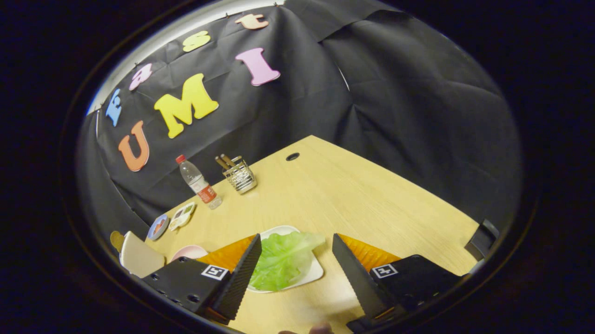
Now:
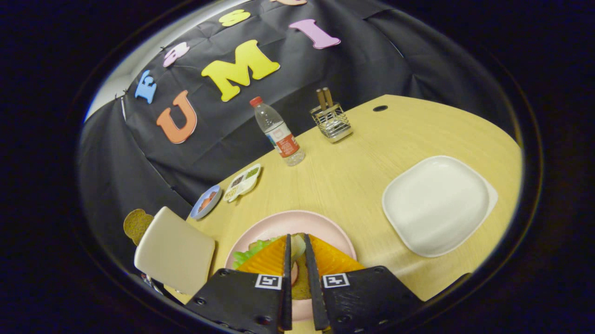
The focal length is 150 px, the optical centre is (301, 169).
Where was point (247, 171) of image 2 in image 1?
[185, 206]
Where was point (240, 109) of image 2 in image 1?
[183, 146]
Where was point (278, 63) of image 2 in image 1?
[217, 102]
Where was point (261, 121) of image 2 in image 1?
[184, 175]
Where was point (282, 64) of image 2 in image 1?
[220, 103]
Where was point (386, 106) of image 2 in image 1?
[298, 154]
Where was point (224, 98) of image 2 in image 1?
[170, 135]
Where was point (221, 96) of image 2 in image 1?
[168, 133]
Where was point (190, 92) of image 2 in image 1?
[145, 123]
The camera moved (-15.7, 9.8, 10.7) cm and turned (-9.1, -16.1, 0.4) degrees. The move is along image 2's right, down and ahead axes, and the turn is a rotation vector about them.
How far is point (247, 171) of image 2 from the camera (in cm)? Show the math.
Match in image 1: (185, 206)
Lens distortion: too large to triangulate
Depth ≈ 57.0 cm
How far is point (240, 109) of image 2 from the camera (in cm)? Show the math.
Match in image 1: (183, 146)
Lens distortion: too large to triangulate
Depth ≈ 66.3 cm
